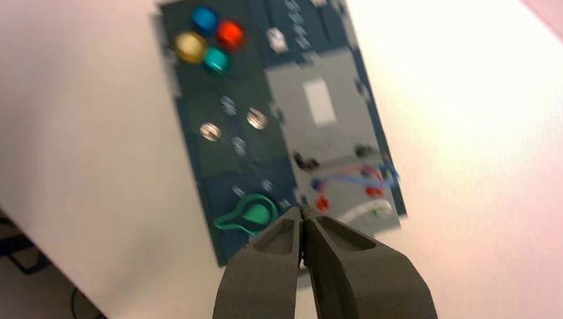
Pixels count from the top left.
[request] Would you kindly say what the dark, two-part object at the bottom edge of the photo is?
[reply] The gripper's fingers
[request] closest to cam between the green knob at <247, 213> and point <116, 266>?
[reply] The green knob at <247, 213>
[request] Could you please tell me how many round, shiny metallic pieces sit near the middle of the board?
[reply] There are two round metallic pieces.
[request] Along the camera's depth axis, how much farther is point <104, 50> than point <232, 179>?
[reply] 9.6 cm
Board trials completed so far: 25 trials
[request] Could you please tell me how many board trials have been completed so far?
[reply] So far, 25 trials have been completed.
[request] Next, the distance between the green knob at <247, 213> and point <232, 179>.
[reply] 4.5 cm
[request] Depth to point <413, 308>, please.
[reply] 6.9 cm
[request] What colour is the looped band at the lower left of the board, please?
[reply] The looped band is green.
